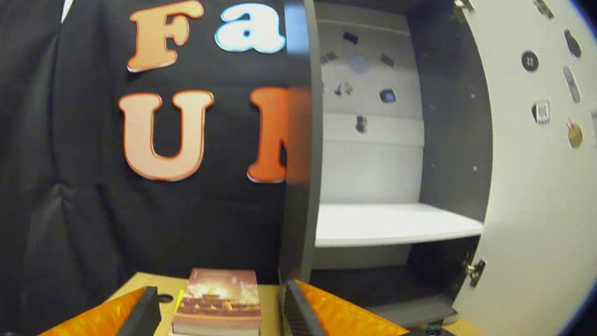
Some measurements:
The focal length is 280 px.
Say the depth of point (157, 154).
About 29.4 inches

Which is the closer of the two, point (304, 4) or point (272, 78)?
Point (304, 4)

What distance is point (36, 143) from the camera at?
About 21.2 inches

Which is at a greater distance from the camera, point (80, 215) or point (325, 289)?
Point (80, 215)

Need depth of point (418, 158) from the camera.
About 27.4 inches

